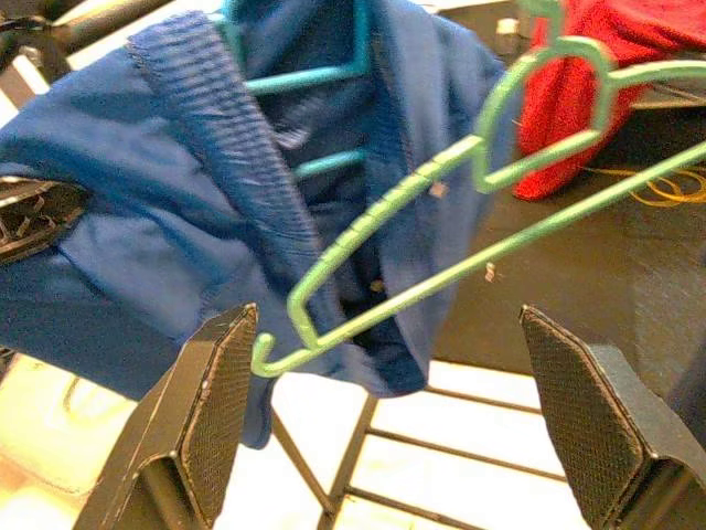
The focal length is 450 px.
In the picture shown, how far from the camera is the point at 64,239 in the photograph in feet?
0.674

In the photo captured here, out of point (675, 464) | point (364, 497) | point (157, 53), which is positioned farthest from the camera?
point (364, 497)

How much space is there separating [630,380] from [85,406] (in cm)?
75.0

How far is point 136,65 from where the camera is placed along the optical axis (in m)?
0.181

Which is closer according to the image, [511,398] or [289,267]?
[289,267]

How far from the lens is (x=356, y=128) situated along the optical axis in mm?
230

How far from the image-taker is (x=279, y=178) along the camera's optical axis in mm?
206

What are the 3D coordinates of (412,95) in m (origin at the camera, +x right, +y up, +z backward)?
(0.026, 0.075, -0.206)

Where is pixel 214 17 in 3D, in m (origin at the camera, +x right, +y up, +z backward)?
(-0.058, 0.099, -0.183)

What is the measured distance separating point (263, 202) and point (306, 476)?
0.516m

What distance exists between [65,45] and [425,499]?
0.798 meters

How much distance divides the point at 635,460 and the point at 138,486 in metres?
0.074

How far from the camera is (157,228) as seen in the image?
0.714ft

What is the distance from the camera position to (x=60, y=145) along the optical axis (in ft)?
0.607

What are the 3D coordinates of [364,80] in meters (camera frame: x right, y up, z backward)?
(0.005, 0.086, -0.216)

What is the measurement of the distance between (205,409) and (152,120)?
16.1 centimetres

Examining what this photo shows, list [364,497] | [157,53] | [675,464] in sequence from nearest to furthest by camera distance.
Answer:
[675,464]
[157,53]
[364,497]

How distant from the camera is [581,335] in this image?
0.091 metres

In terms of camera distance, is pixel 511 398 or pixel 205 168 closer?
pixel 205 168

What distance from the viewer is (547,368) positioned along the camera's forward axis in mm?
99

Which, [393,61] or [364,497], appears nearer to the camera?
[393,61]

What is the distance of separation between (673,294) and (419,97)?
38.06 inches

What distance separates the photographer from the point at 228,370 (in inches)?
3.39
